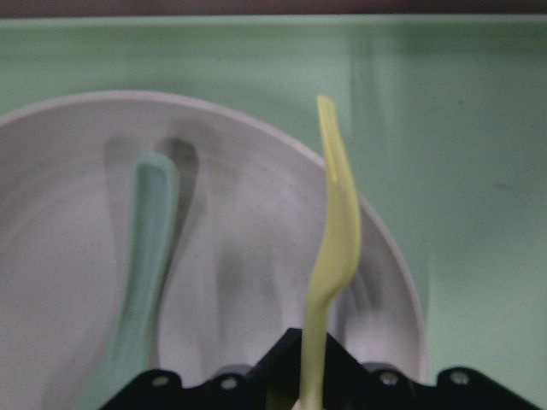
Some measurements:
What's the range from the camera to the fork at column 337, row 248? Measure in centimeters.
15.8 centimeters

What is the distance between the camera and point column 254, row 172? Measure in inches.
6.4 inches

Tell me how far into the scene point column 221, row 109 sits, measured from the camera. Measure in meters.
0.146 meters

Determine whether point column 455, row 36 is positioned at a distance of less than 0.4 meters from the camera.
yes

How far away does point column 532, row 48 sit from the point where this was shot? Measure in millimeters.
163 millimeters

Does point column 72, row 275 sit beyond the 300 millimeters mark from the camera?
no

